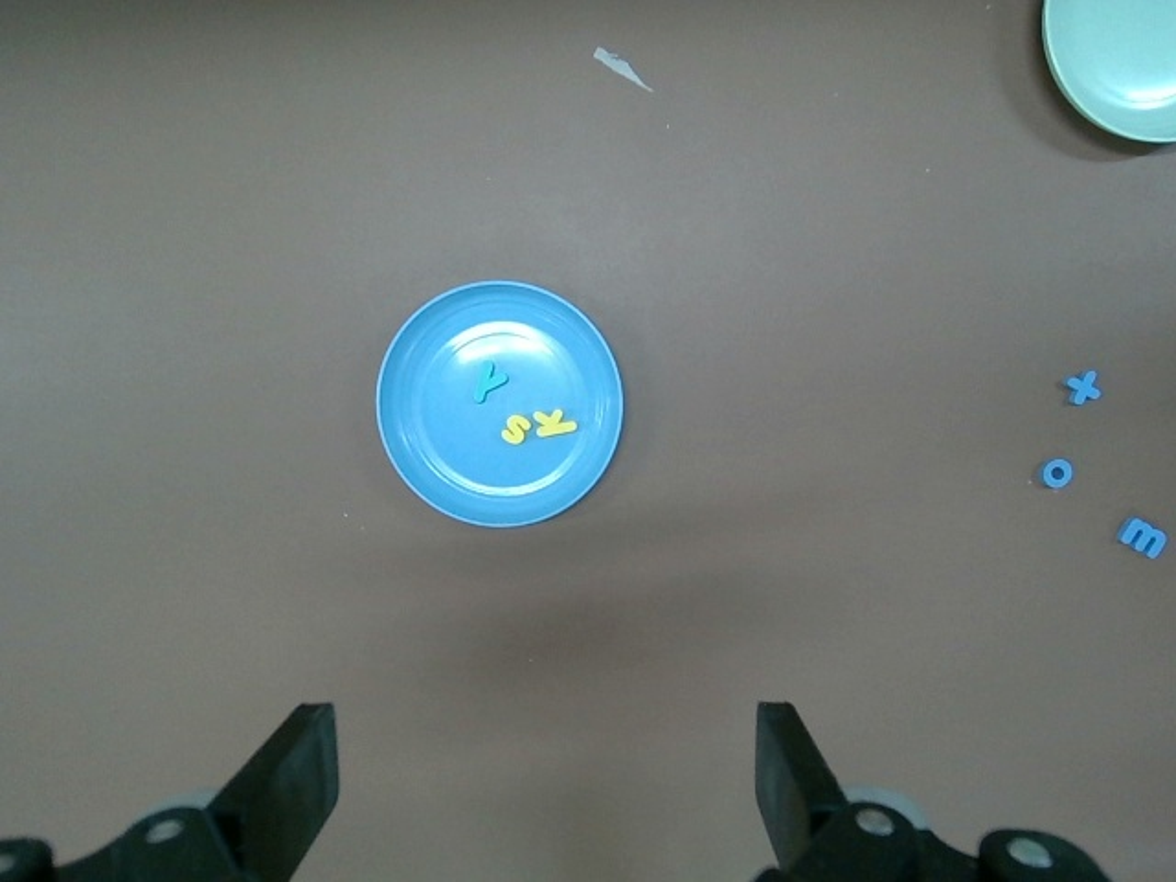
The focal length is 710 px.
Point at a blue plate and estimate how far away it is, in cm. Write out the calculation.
Position in the image: (500, 403)
Opposite edges: (377, 404), (621, 404)
Span in the image = 621 - 377 = 244 px
Actual span ≈ 19.7 cm
Distance = focal length * actual span / span in the image = 710 * 19.7 / 244 = 57.3 cm
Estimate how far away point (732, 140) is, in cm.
57.2
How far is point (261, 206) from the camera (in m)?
0.573
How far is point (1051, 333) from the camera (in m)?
0.594
